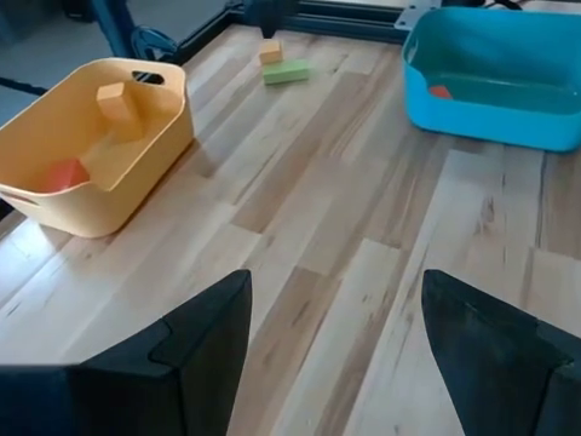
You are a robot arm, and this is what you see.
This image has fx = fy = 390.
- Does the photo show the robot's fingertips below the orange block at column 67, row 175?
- yes
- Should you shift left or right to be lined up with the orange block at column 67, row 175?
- left
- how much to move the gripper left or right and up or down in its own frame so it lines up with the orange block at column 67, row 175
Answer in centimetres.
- left 25.8 cm, down 3.7 cm
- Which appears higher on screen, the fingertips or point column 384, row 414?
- the fingertips
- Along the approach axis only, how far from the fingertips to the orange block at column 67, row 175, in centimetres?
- approx. 29.8 cm
